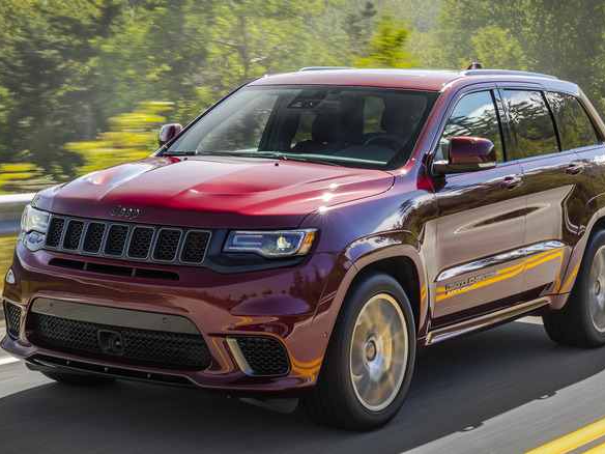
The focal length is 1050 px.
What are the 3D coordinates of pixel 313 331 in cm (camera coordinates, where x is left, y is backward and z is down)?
(-5, -443, 44)

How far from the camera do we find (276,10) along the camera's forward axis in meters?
30.0

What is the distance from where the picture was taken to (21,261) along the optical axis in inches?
192

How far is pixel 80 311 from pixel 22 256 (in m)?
0.52

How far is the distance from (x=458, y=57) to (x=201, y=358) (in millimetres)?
67603

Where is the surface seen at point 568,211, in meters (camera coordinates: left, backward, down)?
(-1.65, -6.48, -0.09)

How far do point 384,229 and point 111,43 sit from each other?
3138 cm

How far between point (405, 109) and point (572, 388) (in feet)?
5.97

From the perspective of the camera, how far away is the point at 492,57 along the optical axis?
66889mm

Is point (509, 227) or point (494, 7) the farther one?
point (494, 7)

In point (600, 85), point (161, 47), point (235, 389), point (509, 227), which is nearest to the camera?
point (235, 389)

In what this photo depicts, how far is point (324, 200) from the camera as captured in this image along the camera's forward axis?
4.64 metres

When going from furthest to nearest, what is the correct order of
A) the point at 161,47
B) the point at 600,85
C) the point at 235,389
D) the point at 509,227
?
1. the point at 600,85
2. the point at 161,47
3. the point at 509,227
4. the point at 235,389

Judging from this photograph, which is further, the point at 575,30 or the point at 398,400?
the point at 575,30

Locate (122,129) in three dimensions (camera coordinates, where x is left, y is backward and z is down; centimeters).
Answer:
(183, -1067, -100)

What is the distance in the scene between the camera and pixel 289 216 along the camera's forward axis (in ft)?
14.6

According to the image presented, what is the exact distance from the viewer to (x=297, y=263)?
173 inches

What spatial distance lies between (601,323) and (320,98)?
8.33 feet

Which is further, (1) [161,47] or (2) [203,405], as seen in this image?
(1) [161,47]

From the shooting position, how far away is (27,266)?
4.80m

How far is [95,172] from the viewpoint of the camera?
208 inches

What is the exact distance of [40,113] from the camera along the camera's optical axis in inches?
1528

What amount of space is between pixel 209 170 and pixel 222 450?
1.37 m
